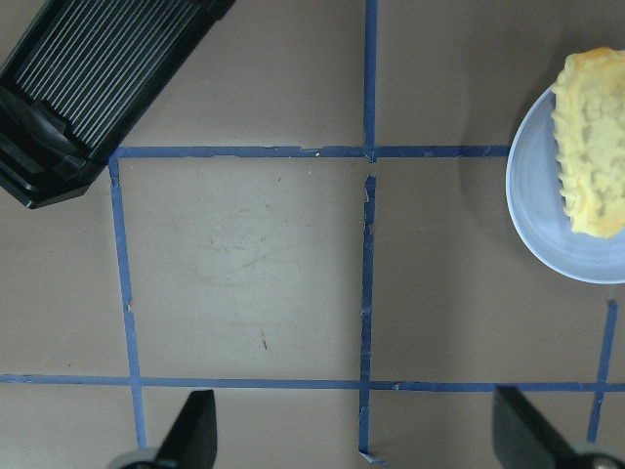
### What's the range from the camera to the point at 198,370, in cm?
47.1 cm

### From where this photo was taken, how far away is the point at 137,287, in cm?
45.1 cm

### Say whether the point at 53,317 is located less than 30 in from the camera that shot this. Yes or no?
yes

